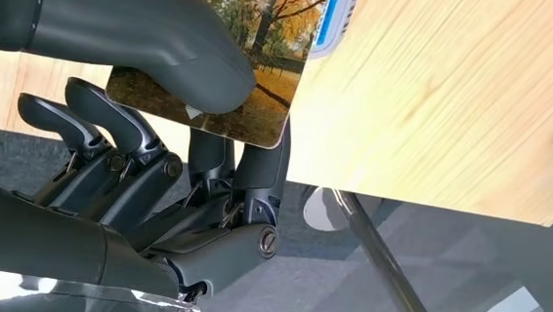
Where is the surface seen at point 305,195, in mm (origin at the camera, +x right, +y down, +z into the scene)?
(101, 143, 1555)

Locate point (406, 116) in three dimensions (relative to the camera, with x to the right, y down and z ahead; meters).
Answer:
(0.085, -0.026, 0.286)

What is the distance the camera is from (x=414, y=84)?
26.7cm

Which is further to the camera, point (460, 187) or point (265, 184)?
point (460, 187)

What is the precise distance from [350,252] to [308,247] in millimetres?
236

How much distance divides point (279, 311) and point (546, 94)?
1.969 m

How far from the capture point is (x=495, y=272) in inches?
103.23

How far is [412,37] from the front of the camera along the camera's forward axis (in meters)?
0.241

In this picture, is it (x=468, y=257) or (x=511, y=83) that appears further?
(x=468, y=257)

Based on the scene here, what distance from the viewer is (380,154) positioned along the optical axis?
0.304 metres

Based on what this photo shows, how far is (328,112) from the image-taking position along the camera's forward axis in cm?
26.0

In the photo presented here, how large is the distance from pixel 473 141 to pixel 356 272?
1825 millimetres

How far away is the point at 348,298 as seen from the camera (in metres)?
2.222

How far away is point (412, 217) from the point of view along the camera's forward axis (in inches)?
73.45

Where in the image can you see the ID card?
[233,27]

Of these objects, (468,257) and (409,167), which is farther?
(468,257)

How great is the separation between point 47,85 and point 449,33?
219mm

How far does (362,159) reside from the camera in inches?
11.92
